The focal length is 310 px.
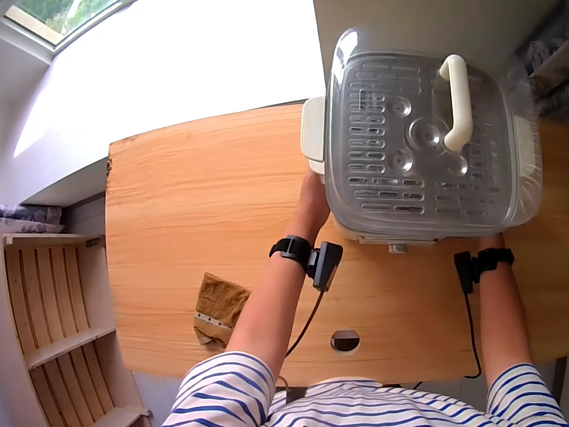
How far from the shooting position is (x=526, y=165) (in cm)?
27.2

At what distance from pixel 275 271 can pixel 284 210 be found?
21.3 cm

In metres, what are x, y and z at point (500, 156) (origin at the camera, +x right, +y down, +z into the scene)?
(0.250, -0.077, 0.291)

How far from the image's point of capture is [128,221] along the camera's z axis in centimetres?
67.6

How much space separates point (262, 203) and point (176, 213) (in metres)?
0.20

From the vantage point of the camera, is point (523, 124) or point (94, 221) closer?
point (523, 124)

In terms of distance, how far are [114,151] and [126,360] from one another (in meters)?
0.54

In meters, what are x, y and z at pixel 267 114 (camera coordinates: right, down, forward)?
(-0.042, -0.214, 0.635)

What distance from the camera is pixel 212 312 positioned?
61.8cm

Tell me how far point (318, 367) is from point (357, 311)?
162mm

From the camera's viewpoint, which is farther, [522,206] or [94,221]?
[94,221]

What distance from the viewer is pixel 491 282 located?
37.0cm

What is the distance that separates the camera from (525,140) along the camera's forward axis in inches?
10.86

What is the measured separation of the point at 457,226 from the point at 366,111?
168 millimetres

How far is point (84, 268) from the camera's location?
155.7 cm

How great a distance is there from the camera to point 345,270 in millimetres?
562

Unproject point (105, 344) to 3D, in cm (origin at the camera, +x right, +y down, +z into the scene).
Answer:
(-122.0, 77.1, 160.8)

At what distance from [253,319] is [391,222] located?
20.3 centimetres

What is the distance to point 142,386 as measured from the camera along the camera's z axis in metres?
1.48

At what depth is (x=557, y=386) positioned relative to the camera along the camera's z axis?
92.2 centimetres
